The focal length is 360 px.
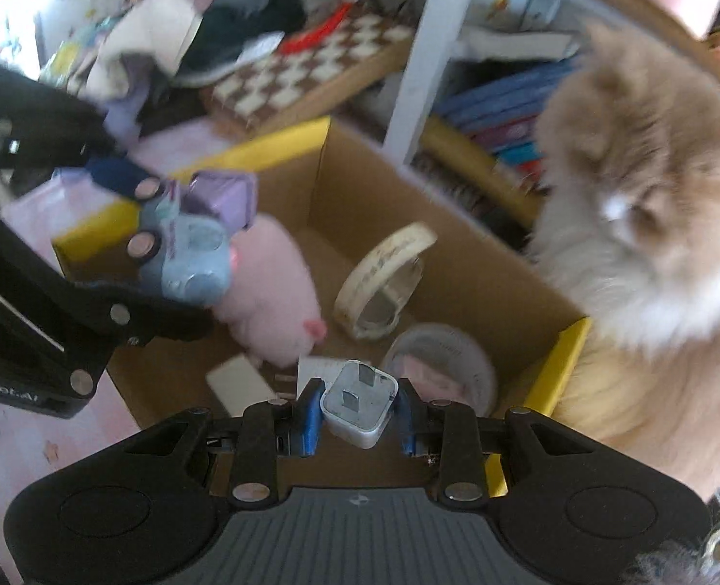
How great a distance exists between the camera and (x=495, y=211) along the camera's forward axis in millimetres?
454

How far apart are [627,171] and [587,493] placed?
15.0 centimetres

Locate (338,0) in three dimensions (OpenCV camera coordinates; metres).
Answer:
(-0.043, -0.611, 0.575)

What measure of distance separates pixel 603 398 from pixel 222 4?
62.7cm

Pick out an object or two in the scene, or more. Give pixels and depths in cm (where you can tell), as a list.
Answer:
- white plug adapter [360, 410]: 12.4 cm
- clear round tub [444, 368]
- pink plush toy [277, 294]: 21.6 cm

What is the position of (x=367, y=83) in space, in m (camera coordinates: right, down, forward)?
(0.011, -0.269, 0.411)

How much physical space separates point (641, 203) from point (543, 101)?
11.71 inches

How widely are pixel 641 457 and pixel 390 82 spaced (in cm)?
52.3

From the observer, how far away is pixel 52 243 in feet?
0.449

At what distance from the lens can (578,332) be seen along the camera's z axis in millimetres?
180

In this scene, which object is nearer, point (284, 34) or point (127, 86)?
point (127, 86)

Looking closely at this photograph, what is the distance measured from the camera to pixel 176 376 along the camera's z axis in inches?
8.84

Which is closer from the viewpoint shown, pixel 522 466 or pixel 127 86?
pixel 522 466

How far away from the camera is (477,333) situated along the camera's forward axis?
0.252 m

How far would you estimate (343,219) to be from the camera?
29.7 centimetres

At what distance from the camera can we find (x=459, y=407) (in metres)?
0.097

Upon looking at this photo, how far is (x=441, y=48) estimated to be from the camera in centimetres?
32.6

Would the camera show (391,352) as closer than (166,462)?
No
